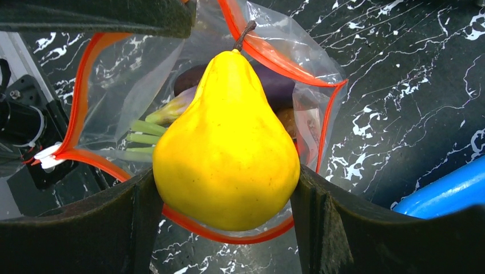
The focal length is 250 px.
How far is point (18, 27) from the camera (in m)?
0.090
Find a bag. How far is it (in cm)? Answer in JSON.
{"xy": [278, 45], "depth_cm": 14.4}
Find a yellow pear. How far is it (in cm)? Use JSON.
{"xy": [226, 161], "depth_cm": 10.0}
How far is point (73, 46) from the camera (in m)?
0.416
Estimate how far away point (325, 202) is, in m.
0.090
